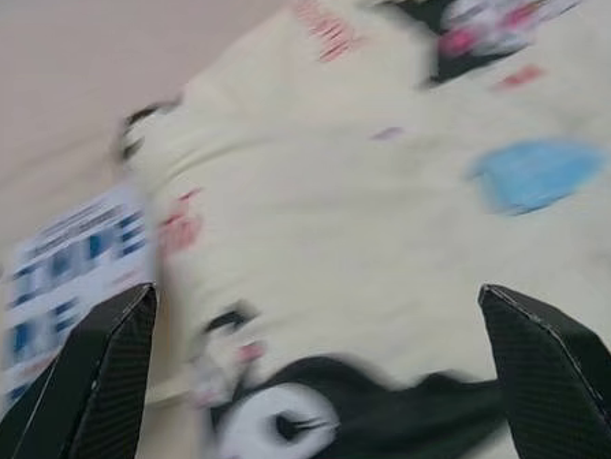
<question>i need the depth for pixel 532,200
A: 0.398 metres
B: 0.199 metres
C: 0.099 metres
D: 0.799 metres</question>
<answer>A</answer>
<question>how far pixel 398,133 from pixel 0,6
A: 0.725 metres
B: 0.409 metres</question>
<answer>A</answer>
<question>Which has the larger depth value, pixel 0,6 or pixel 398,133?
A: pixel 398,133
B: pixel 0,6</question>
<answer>B</answer>
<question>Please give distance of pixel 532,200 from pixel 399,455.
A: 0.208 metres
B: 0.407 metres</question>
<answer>A</answer>
